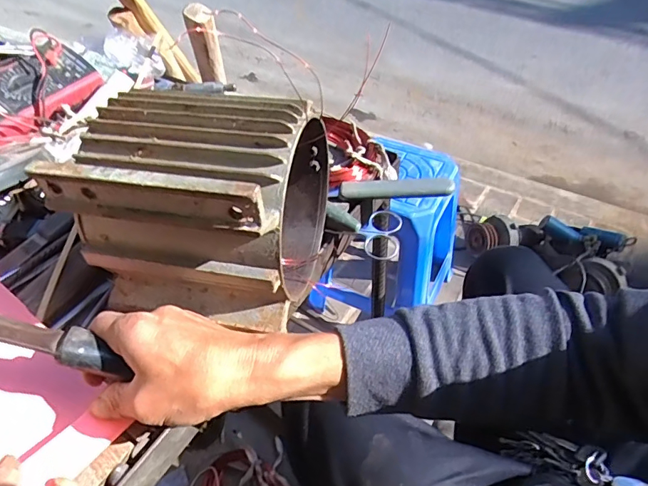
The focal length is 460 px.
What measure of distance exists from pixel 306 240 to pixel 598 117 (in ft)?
8.483

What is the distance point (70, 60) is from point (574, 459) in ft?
2.628

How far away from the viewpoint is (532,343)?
0.304 m

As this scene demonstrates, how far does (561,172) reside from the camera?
84.98 inches

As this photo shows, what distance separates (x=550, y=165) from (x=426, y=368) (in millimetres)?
2207

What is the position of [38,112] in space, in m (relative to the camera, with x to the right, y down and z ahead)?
(-0.351, -0.160, 0.564)

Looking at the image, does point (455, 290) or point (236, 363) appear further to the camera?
point (455, 290)

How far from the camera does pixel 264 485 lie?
0.867 m

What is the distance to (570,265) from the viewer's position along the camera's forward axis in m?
1.318

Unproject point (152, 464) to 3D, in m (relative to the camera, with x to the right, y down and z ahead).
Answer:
(-0.127, 0.165, 0.339)

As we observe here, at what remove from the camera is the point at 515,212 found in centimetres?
169.1

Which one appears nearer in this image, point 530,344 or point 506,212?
point 530,344

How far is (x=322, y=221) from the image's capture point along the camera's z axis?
1.477 ft

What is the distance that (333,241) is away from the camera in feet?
1.550

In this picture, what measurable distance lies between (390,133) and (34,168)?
2.368 metres

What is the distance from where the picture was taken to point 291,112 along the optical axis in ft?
1.083

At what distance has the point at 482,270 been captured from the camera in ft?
2.213

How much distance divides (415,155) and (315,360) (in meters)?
0.963

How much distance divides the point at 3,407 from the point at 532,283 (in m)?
0.636

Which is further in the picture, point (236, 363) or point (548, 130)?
point (548, 130)

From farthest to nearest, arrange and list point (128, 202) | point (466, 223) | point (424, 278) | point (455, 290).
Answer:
1. point (466, 223)
2. point (455, 290)
3. point (424, 278)
4. point (128, 202)

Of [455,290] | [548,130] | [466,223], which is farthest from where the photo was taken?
[548,130]

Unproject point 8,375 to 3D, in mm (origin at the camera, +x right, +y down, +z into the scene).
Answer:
(-246, 103, 357)
